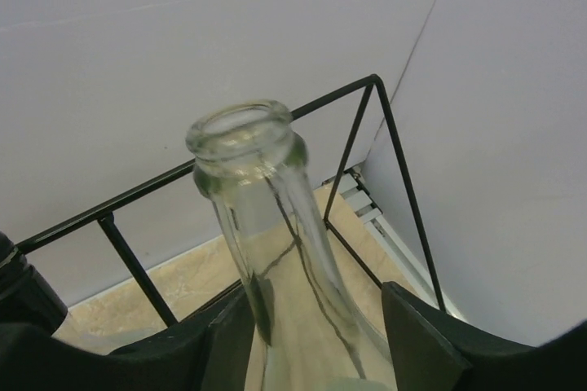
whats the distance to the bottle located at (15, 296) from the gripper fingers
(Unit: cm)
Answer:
10.3
